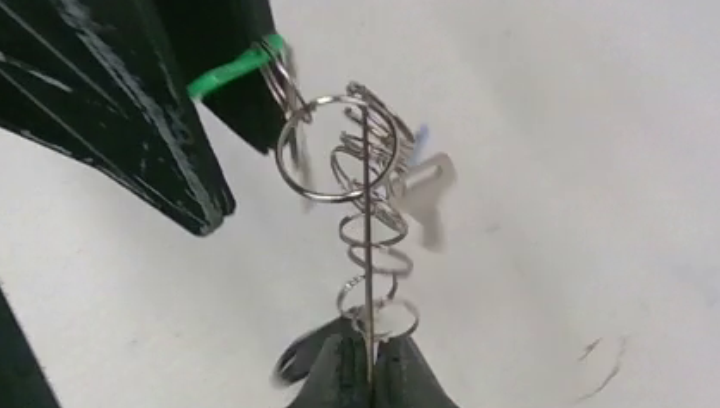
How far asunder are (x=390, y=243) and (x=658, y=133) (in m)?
0.16

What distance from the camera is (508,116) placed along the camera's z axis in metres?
0.41

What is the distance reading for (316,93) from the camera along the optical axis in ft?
1.37

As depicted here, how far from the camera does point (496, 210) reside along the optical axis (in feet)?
1.28

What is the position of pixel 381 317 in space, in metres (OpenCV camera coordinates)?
(0.011, 0.057, 0.369)

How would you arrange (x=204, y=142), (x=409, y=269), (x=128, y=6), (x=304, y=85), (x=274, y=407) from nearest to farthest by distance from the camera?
(x=128, y=6), (x=204, y=142), (x=274, y=407), (x=409, y=269), (x=304, y=85)

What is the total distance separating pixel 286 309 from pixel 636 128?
0.21m

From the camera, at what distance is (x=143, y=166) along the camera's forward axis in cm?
15.9

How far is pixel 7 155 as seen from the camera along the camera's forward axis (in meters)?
0.40

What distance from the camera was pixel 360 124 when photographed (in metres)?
0.40

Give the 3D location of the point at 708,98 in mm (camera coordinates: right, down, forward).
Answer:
(197, -59, 418)

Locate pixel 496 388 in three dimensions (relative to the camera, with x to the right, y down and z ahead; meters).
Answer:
(0.067, 0.090, 0.356)

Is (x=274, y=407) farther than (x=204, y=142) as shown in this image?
Yes

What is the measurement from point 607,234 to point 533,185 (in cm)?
4.7

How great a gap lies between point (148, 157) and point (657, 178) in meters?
0.32

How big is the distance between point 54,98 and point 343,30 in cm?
29.8

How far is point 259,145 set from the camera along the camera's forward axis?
0.602 feet

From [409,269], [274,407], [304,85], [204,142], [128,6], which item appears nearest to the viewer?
[128,6]

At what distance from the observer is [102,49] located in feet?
0.43

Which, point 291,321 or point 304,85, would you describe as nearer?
point 291,321

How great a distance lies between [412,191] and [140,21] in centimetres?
27.4

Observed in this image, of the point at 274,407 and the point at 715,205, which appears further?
the point at 715,205

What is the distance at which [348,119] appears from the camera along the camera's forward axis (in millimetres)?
410
